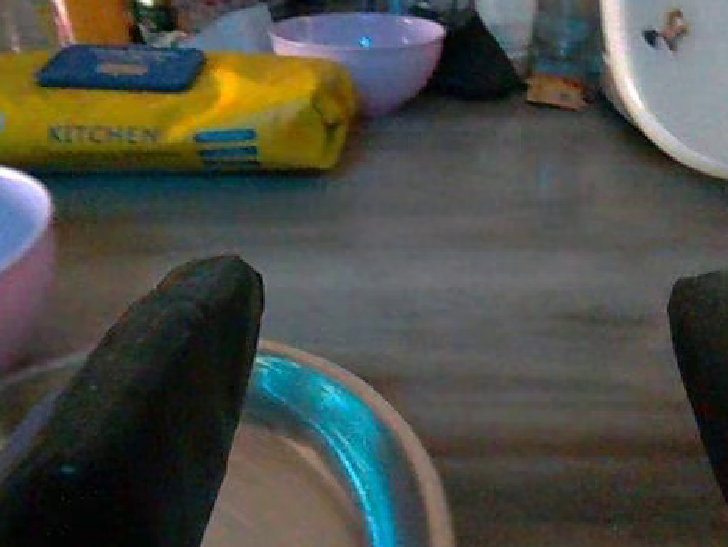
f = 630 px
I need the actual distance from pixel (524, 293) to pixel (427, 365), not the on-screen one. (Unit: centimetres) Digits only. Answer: 6.7
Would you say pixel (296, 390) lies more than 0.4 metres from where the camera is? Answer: No
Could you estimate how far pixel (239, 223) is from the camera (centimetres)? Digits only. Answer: 34.1
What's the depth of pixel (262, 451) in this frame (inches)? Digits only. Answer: 7.3
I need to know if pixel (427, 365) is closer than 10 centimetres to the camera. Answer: No
